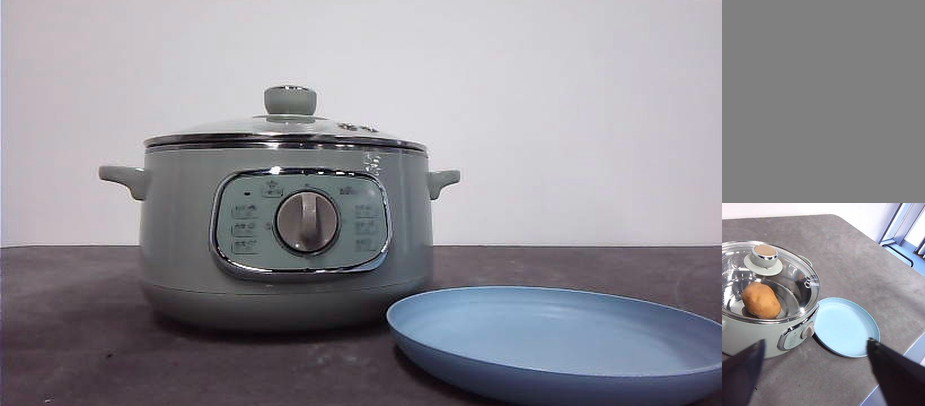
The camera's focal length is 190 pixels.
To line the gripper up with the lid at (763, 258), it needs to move 9.3 centimeters left.
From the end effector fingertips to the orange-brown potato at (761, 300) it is 27.7 centimeters.
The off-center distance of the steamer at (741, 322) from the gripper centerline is 11.9 centimeters left.
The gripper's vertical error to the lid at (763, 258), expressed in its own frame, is 2.9 centimeters up.
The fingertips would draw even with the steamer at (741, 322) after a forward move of 16.5 centimeters.
